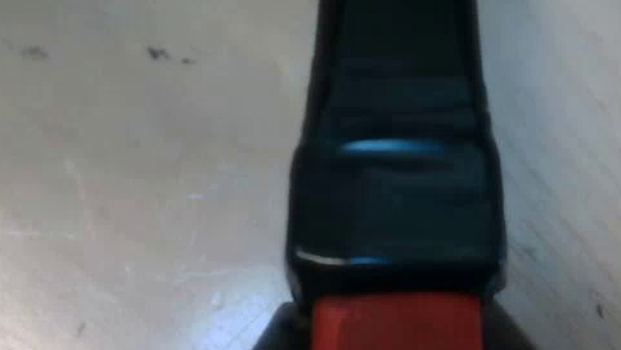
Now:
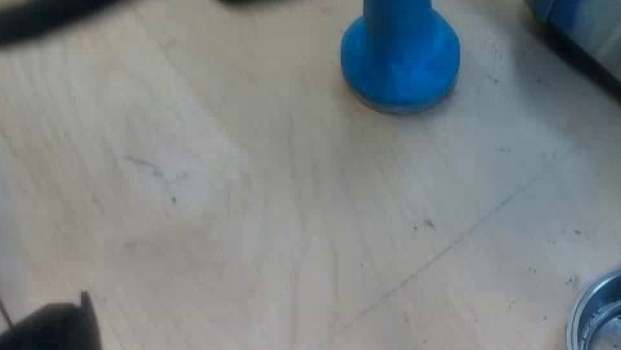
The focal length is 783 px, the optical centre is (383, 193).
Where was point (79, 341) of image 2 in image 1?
on the gripper
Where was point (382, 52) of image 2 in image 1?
out of view
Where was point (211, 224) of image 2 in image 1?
out of view
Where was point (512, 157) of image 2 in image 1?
out of view
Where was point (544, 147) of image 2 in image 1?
out of view
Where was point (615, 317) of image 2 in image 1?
out of view
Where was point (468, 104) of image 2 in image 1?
out of view
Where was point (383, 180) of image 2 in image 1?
out of view
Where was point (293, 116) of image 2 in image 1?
out of view
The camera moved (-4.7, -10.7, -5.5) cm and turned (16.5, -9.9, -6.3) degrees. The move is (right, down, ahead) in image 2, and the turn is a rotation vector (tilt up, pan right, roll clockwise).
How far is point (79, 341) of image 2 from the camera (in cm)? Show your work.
In image 1: it moves with the camera, so can't triangulate
Depth by eye ≈ 9.7 cm
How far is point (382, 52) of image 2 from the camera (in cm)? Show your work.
In image 1: out of view, so can't triangulate
Depth by eye ≈ 30.9 cm
